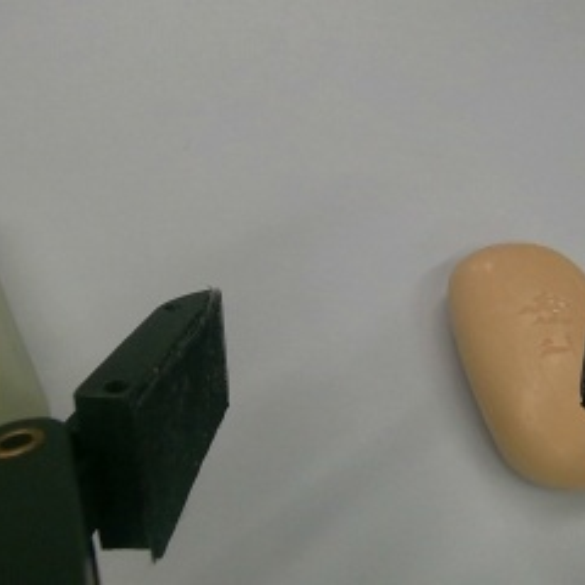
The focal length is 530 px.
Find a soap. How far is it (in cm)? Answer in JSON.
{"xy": [517, 286], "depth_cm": 18.3}
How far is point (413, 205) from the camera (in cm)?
23.8
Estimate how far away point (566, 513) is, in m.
0.163
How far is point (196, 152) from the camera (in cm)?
25.2
